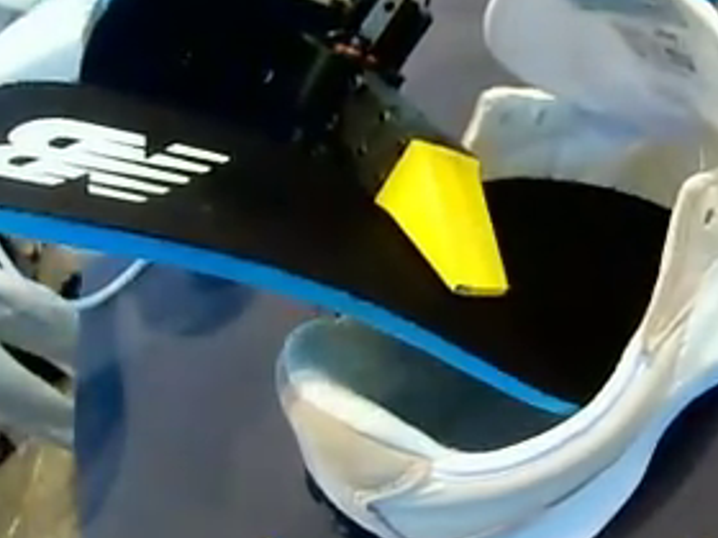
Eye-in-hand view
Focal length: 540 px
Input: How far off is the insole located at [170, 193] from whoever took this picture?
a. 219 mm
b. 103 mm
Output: b
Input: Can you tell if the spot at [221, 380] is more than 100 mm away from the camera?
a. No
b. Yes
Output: b
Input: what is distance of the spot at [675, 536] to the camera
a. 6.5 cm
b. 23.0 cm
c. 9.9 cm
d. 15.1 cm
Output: d
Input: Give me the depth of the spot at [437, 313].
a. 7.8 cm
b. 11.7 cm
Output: b
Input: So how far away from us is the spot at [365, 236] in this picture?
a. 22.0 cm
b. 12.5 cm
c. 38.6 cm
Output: b
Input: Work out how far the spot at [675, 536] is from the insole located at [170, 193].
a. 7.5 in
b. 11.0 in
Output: a
